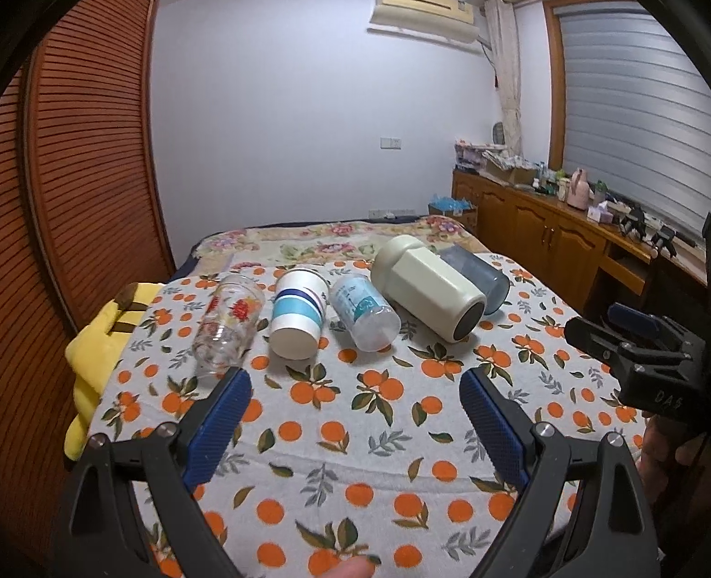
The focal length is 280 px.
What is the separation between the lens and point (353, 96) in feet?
5.807

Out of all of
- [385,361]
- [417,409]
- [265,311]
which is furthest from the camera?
[265,311]

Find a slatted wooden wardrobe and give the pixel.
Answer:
(74, 171)

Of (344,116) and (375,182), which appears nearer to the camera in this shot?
(344,116)

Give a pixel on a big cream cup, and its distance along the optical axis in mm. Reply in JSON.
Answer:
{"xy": [428, 293], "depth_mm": 303}

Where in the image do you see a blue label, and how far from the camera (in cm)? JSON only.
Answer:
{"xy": [363, 308], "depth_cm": 28.8}

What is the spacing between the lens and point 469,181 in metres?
2.017

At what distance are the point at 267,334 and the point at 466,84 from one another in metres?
2.593

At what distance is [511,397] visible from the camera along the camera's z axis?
24.2 cm

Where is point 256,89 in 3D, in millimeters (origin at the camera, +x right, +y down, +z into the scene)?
(-723, -1456, 1580)

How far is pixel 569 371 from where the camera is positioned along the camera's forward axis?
262 millimetres

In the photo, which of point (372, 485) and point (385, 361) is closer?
point (372, 485)

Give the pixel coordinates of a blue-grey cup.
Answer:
(478, 277)

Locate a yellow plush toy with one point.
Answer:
(100, 337)

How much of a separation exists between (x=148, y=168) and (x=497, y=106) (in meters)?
2.680

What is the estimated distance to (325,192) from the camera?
2.128 metres

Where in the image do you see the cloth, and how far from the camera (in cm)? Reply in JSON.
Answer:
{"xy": [359, 438], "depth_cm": 21.3}

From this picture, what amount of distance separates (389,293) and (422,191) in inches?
85.91

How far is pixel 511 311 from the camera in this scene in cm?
37.0

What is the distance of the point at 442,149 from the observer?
6.953 ft

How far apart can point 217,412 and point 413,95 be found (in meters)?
2.424

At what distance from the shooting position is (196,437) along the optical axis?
2.57 inches

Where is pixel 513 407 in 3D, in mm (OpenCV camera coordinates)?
(53, 40, 78)
